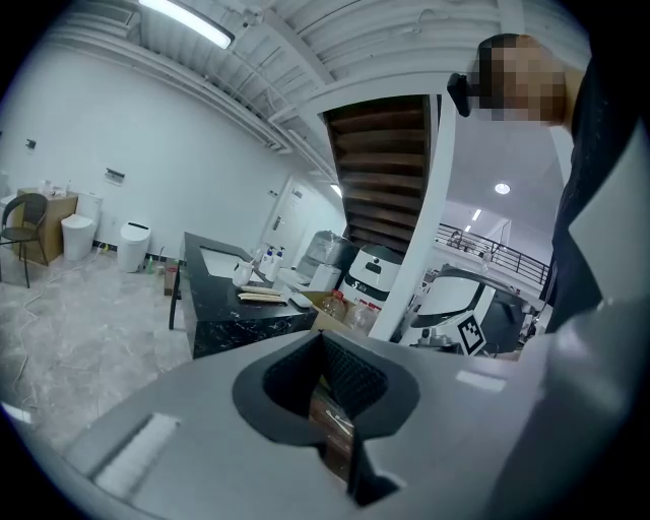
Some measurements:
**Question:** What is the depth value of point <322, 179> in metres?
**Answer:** 3.347 m

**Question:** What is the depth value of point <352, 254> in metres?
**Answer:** 2.150 m

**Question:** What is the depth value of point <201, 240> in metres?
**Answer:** 0.933 m

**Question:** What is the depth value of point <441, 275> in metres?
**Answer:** 0.893 m

